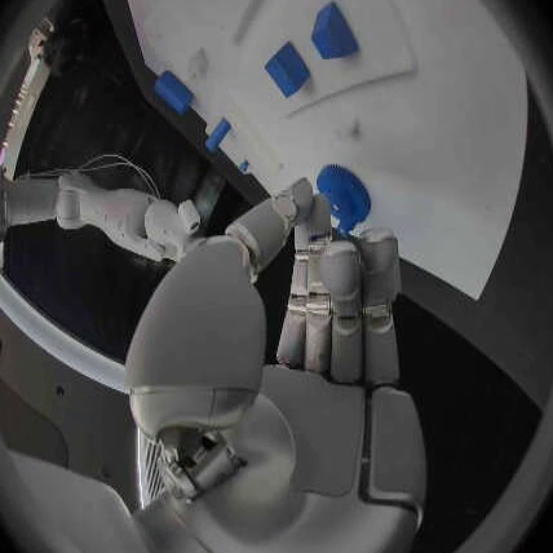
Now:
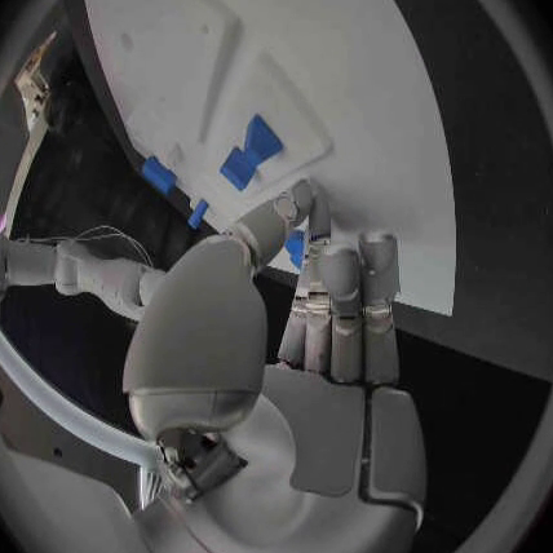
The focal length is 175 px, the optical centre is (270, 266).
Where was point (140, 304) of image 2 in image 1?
[145, 236]
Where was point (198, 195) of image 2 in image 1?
[219, 114]
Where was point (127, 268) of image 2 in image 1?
[132, 199]
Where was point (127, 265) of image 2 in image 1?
[132, 196]
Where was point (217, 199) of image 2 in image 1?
[242, 118]
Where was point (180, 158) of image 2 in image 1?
[202, 68]
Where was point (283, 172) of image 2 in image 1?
[346, 83]
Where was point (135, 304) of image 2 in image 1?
[139, 236]
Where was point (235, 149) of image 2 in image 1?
[287, 45]
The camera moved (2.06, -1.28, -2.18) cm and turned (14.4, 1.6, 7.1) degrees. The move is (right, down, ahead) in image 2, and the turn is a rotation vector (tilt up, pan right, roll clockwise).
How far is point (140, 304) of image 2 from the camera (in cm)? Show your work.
Match in image 1: (145, 236)
Lens distortion: too large to triangulate
Estimated depth ≈ 33.7 cm
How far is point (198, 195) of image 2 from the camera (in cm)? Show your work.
Match in image 1: (219, 114)
Lens distortion: too large to triangulate
Estimated depth ≈ 24.8 cm
